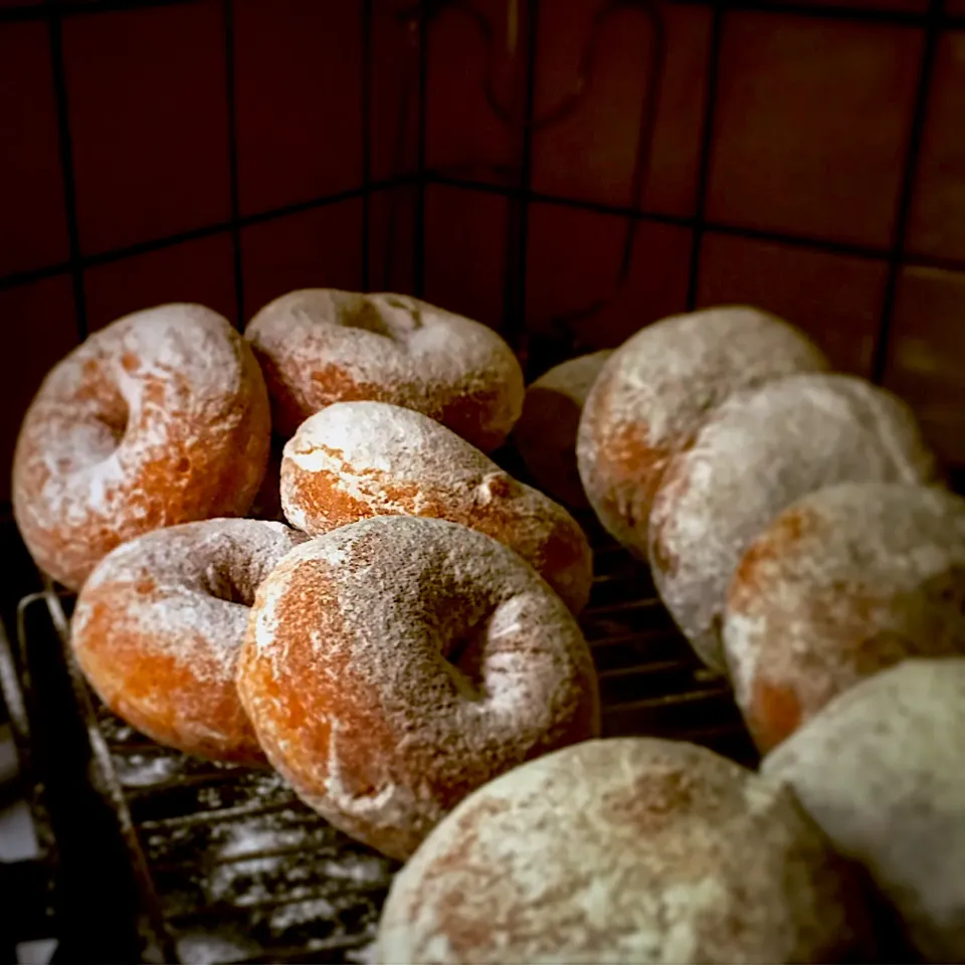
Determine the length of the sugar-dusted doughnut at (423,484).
It comes to about 86 millimeters.
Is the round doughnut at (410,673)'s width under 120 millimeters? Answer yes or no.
Yes
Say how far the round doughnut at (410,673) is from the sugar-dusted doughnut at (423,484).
Estimated: 76 millimeters.
